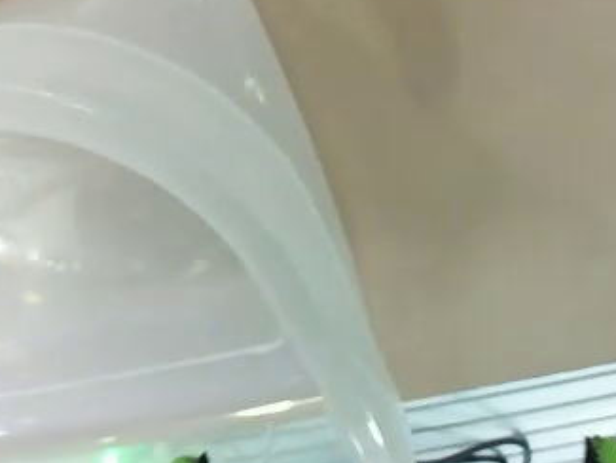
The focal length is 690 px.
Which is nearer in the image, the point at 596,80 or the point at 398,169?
the point at 596,80

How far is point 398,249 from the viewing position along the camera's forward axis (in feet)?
0.677

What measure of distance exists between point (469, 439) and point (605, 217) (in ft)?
1.205

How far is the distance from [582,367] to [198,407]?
0.148 meters

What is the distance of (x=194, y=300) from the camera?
222 millimetres

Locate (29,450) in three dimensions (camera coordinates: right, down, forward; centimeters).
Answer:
(-12.9, 9.6, 28.5)

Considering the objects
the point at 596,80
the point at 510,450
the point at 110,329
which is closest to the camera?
the point at 596,80

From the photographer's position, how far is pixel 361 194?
0.194 meters

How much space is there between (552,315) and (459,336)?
3.3 centimetres

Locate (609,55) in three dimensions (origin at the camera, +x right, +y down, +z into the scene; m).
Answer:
(0.075, -0.046, 0.160)

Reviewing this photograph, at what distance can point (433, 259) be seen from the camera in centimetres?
20.8

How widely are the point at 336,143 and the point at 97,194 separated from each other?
0.071 m

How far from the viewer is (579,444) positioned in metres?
0.524

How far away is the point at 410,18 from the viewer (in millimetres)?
159

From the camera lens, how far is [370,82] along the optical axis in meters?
0.170

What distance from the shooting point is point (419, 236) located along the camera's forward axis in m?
0.202

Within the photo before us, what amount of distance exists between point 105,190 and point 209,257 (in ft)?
0.125

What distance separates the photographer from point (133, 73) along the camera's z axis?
0.166 metres

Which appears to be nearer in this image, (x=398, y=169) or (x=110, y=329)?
(x=398, y=169)

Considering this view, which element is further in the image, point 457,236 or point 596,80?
point 457,236

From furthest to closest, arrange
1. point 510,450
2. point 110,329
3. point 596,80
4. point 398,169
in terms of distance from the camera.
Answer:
point 510,450 > point 110,329 > point 398,169 > point 596,80

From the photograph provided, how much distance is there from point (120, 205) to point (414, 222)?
0.282 ft

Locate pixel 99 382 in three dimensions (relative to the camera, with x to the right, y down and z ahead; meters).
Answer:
(-0.081, 0.056, 0.251)
